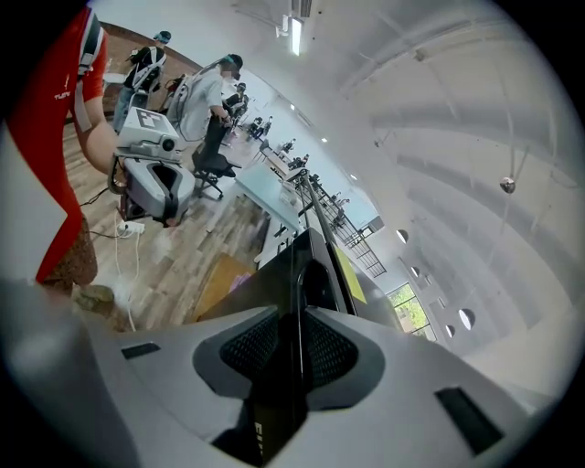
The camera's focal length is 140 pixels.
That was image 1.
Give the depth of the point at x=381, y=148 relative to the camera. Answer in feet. 10.8 feet
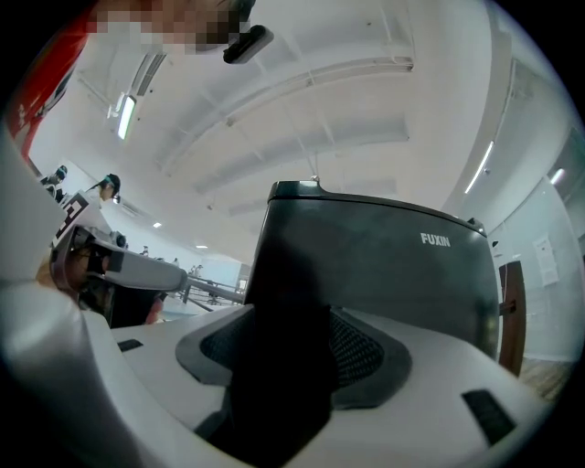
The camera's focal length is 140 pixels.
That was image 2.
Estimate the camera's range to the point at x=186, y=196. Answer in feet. 11.4 feet
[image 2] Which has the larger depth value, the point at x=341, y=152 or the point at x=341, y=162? The point at x=341, y=162
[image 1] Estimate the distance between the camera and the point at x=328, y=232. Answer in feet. 4.1 feet
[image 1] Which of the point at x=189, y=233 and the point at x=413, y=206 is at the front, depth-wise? The point at x=189, y=233
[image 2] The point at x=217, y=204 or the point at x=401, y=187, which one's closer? The point at x=401, y=187
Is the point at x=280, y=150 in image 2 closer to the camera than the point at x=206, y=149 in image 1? No
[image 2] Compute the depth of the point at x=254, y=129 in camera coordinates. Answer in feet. 6.8 feet
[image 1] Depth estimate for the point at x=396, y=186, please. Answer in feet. 12.8 feet
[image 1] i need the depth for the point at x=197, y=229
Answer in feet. 4.6 feet
